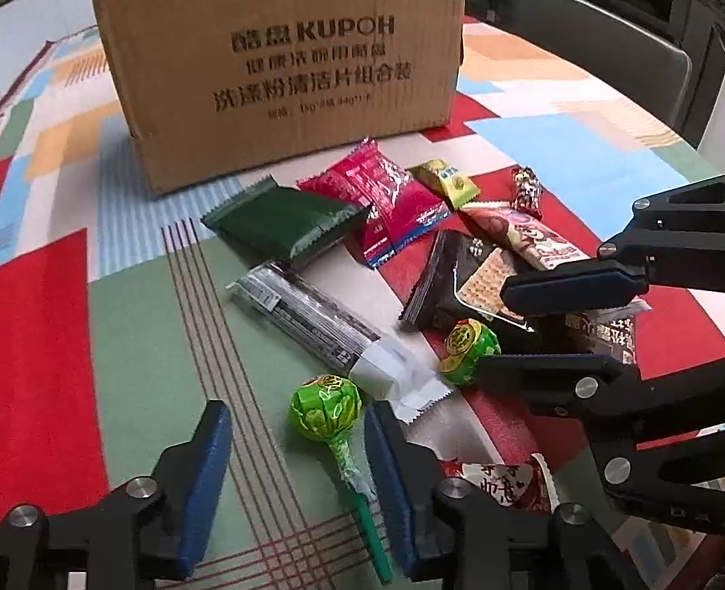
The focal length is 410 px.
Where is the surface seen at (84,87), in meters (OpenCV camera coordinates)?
(-0.359, -0.288, 0.404)

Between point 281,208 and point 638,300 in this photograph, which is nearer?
point 638,300

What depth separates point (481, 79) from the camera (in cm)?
40.4

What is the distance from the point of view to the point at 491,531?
0.066m

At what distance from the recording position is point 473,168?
27.5 cm

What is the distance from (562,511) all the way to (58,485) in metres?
0.179

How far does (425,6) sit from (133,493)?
288 mm

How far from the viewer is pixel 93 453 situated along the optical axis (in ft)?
0.440

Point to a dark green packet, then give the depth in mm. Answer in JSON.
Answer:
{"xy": [286, 224], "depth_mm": 196}

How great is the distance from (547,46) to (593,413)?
0.798 metres

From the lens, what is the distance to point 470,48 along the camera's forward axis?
0.492 m

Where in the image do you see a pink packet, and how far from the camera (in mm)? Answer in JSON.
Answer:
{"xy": [379, 194], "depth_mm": 207}

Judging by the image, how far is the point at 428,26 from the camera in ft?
0.755

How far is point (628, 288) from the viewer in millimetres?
118

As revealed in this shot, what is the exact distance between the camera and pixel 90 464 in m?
0.131

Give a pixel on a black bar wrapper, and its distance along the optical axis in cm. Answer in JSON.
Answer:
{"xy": [302, 314], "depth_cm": 16.9}

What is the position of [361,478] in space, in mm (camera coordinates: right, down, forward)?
(1, 63, 133)

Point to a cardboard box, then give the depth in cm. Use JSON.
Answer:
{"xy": [283, 54], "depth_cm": 20.6}

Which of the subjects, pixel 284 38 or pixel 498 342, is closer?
pixel 498 342

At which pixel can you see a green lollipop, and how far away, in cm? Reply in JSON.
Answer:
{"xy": [326, 405], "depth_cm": 13.6}

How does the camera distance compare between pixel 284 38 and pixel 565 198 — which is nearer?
pixel 284 38

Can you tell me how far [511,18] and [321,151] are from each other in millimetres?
1785
